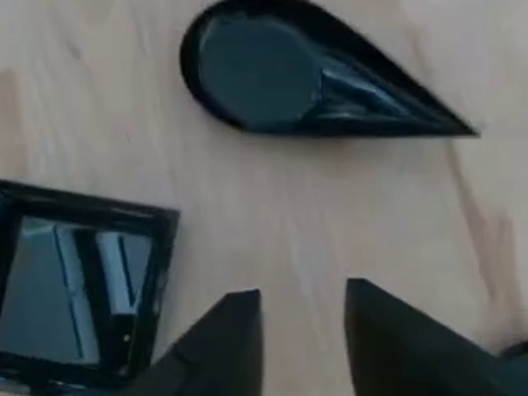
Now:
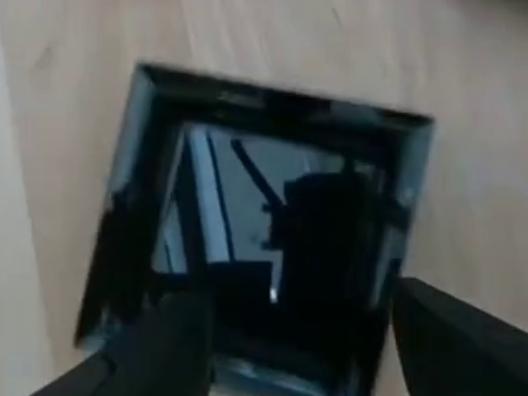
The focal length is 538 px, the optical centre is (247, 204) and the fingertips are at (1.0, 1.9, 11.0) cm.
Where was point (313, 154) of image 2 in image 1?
[108, 234]
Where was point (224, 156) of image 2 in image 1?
[48, 240]
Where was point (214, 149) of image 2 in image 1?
[41, 236]
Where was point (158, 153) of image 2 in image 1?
[1, 239]
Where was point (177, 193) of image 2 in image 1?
[15, 265]
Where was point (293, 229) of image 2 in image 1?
[95, 284]
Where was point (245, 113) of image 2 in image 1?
[64, 208]
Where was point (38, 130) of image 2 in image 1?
out of view
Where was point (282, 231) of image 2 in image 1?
[88, 286]
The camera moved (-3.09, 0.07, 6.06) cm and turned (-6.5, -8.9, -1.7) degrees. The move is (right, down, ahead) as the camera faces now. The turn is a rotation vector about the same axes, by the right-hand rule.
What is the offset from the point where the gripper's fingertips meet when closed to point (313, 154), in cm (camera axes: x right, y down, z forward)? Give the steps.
In image 1: (108, 234)
Lens distortion: small
Without the rotation = (108, 234) rotated by (6.5, 8.9, 1.7) degrees = (194, 170)
Shift in x = 194 − 313 = -119 px
Pixels from centre = 194 − 247 = -53 px
Depth = (focal length × move right − pixels from centre × move ahead) / shift = (538 × (-3.09) − (-53) × 6.06) / (-119) = (-1662.42 − (-321.18)) / (-119) = -1341.24 / (-119) = 11.3 cm
Right of the camera = (x − centre x) × depth / focal length = (313 − 247) × 11.3 / 538 = 1.4 cm
Down from the camera = (y − centre y) × depth / focal length = (154 − 204) × 11.3 / 538 = -1.1 cm
Offset = (right, down, depth) − fingertips = (1.4, -1.1, 11.3) − (1.0, 1.9, 11.0) = (0.4, -3.0, 0.3) cm
If I closed now, would that point be between the fingertips? no
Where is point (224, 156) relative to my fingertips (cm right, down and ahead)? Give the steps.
In image 1: (48, 240)
Lens distortion: small
Without the rotation = (48, 240) rotated by (6.5, 8.9, 1.7) degrees = (139, 174)
Shift in x = 139 − 224 = -85 px
Pixels from centre = 139 − 247 = -108 px
Depth = (focal length × move right − pixels from centre × move ahead) / shift = (538 × (-3.09) − (-108) × 6.06) / (-85) = (-1662.42 − (-654.48)) / (-85) = -1007.94 / (-85) = 11.9 cm
Right of the camera = (x − centre x) × depth / focal length = (224 − 247) × 11.9 / 538 = -0.5 cm
Down from the camera = (y − centre y) × depth / focal length = (156 − 204) × 11.9 / 538 = -1.1 cm
Offset = (right, down, depth) − fingertips = (-0.5, -1.1, 11.9) − (1.0, 1.9, 11.0) = (-1.5, -3.0, 0.9) cm
If I closed now, would that point be between the fingertips? no
